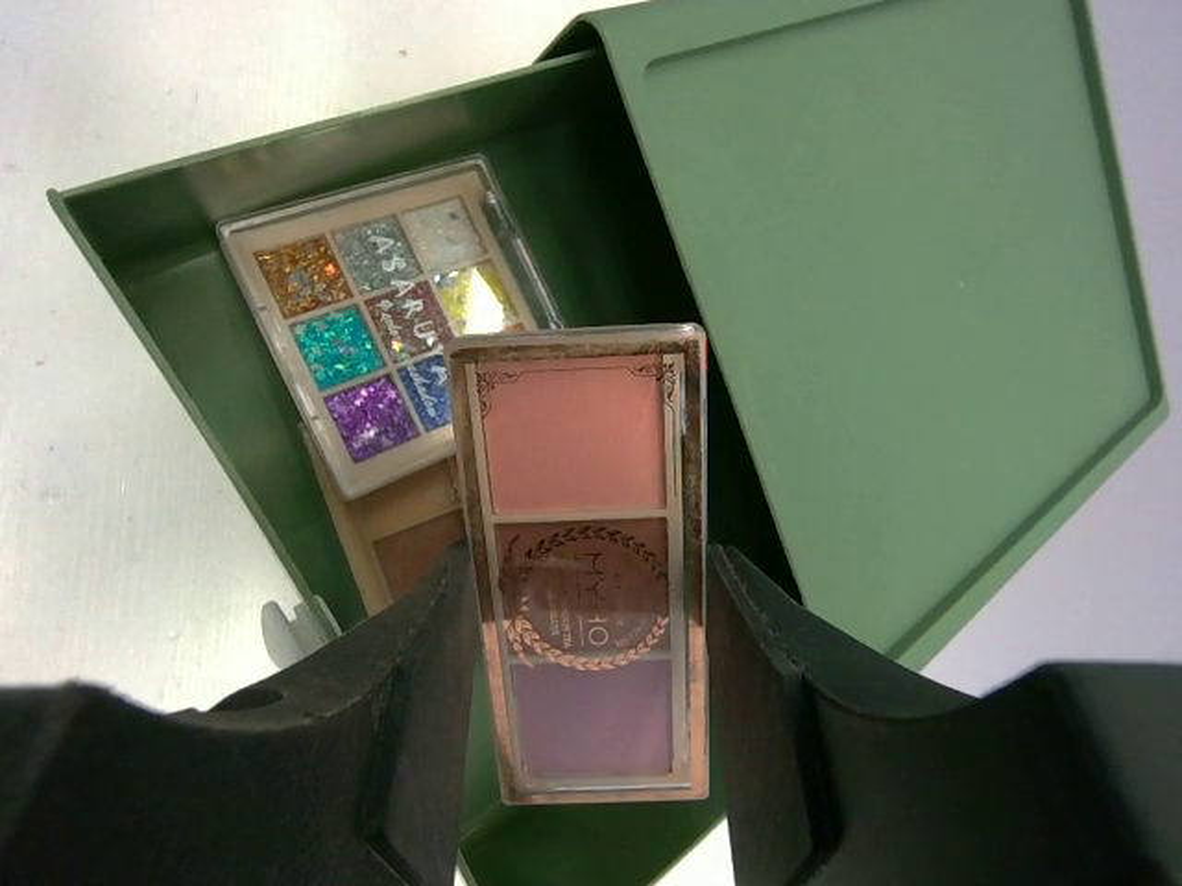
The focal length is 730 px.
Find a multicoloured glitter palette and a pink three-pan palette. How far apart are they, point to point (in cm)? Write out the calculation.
Multicoloured glitter palette: at (362, 277), depth ~ 17.8 cm
Pink three-pan palette: at (580, 451), depth ~ 13.2 cm
Difference across the image ~ 6.9 cm
Depth difference = 17.8 - 13.2 = 4.6 cm
Total distance = sqrt(difference across the image**2 + depth difference**2) = sqrt(6.9**2 + 4.6**2) = 8.3 cm
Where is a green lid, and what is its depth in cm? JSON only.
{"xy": [889, 176], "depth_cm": 19.6}
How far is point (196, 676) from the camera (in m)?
0.301
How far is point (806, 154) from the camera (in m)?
0.179
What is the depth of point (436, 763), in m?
0.097
